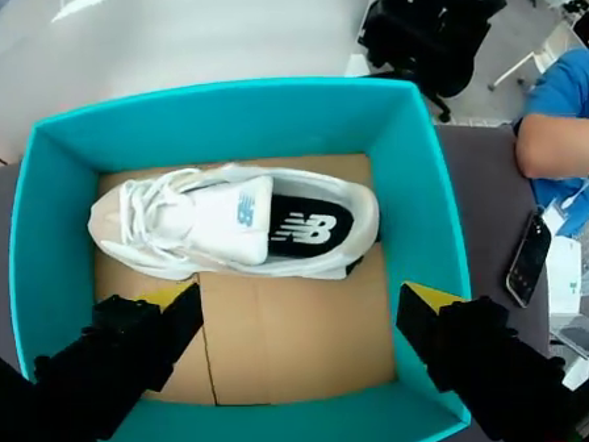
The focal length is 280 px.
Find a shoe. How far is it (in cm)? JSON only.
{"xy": [247, 220], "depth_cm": 19.1}
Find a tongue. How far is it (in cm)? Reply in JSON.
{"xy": [221, 220], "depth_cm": 19.7}
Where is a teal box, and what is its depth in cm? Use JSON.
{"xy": [268, 117], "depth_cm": 24.6}
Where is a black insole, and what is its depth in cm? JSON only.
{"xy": [309, 226], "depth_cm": 26.0}
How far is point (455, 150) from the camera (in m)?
0.37
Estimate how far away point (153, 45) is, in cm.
86.9
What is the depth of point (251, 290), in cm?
27.7
